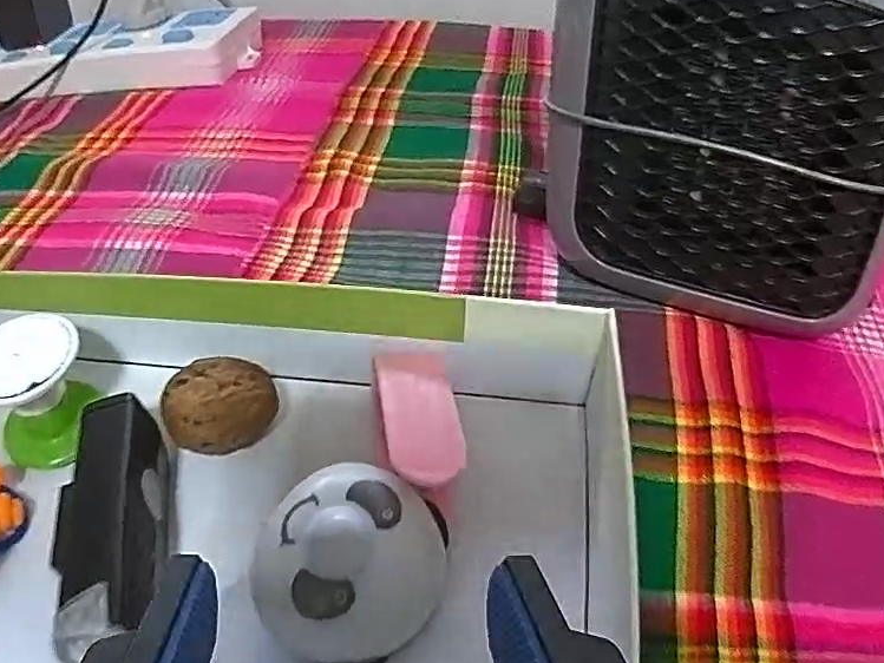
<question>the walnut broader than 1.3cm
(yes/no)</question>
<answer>yes</answer>
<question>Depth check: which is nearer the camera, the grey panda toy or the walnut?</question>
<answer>the grey panda toy</answer>
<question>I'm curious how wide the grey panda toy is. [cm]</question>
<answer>4.5cm</answer>
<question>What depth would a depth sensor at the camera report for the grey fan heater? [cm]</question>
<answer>16.3cm</answer>
